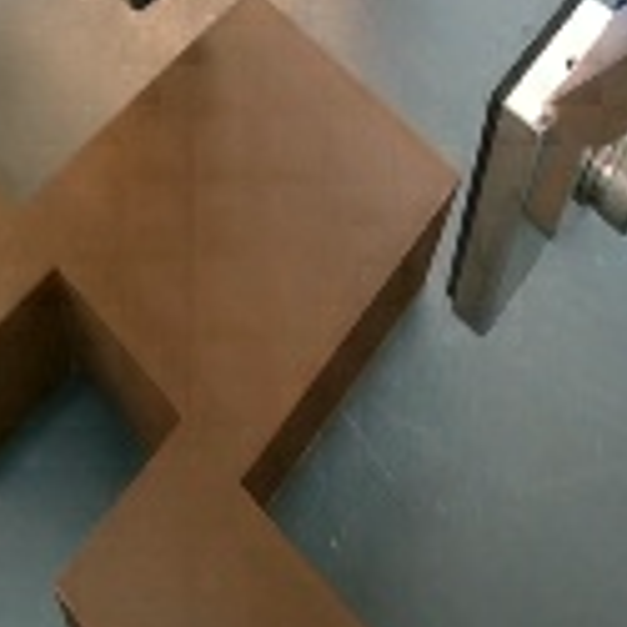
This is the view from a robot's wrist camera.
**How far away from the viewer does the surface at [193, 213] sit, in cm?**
15.5 cm

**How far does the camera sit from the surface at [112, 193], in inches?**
6.1 in

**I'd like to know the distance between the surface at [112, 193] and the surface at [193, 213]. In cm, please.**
1.6 cm

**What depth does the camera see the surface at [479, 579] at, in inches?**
6.5 in

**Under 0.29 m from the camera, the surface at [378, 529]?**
yes

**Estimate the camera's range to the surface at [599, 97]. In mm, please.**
109 mm

